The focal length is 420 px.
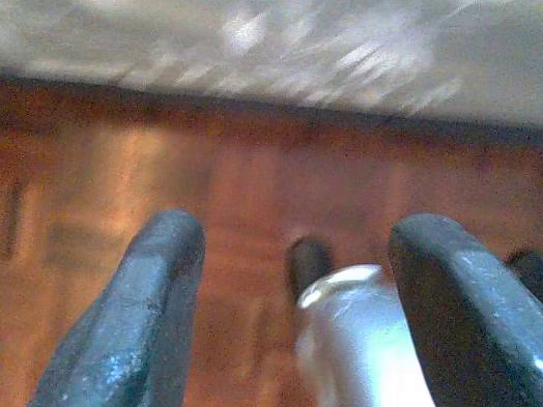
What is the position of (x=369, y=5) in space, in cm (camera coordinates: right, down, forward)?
(6.7, -13.7, 28.9)

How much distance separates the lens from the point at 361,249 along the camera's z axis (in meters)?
0.67

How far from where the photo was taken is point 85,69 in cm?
39.0

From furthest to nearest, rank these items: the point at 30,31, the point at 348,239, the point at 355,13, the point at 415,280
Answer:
1. the point at 348,239
2. the point at 30,31
3. the point at 355,13
4. the point at 415,280

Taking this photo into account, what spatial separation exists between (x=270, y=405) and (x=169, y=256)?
675 mm

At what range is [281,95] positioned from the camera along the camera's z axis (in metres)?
0.40

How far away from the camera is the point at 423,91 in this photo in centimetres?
37.6

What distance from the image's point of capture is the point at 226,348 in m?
0.67

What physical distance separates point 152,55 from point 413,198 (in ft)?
1.54

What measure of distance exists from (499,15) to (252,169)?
17.65 inches

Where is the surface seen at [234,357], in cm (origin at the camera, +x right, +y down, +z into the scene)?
(-6.1, 25.0, 67.1)

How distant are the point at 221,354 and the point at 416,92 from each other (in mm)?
500

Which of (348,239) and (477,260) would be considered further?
(348,239)

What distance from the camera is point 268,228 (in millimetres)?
680

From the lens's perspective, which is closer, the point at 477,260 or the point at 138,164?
the point at 477,260

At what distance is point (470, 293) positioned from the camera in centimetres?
6.8

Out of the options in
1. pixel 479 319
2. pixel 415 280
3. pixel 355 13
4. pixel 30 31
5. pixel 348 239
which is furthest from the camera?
pixel 348 239

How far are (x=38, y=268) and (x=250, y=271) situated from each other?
1.177 ft

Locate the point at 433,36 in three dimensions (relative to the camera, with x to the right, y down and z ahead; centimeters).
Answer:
(11.8, -12.2, 30.7)

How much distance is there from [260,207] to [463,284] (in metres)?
0.61

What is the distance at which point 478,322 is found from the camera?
0.213 feet

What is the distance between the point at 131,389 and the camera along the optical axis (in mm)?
54
